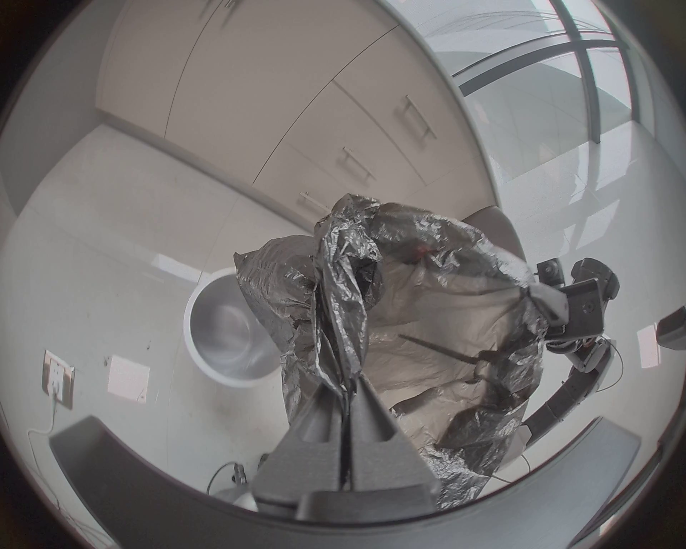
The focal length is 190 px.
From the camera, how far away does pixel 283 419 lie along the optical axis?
48.9cm

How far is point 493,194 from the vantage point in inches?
22.17

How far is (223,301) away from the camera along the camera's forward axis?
45.9 cm

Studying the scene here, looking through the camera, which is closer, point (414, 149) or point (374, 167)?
point (414, 149)

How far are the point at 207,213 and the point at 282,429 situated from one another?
30.73 inches

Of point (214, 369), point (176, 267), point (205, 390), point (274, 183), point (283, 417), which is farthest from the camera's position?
point (274, 183)

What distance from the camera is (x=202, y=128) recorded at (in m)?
0.38

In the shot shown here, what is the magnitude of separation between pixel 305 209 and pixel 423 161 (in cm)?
46.5

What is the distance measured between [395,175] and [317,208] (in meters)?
0.32

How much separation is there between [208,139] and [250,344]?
2.178 ft

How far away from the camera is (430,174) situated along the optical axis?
0.54 meters

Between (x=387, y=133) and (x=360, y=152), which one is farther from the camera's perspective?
(x=360, y=152)

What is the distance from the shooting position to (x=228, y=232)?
594 millimetres

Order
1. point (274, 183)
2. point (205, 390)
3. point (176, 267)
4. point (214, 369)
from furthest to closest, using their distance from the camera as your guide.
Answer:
point (274, 183) → point (176, 267) → point (205, 390) → point (214, 369)

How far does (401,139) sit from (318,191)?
0.33 m

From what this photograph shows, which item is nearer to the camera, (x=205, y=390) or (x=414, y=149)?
(x=205, y=390)

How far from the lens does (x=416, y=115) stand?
1.247ft

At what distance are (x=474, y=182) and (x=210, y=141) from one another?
0.91 meters

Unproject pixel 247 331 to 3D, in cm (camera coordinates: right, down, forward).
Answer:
(-30.0, 17.8, 52.5)

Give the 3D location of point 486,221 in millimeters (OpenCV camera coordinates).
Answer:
(552, -203, 586)

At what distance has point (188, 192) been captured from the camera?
1.678 ft

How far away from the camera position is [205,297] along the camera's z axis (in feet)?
1.08

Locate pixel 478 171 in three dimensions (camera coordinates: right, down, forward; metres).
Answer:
(0.469, -0.356, 0.493)
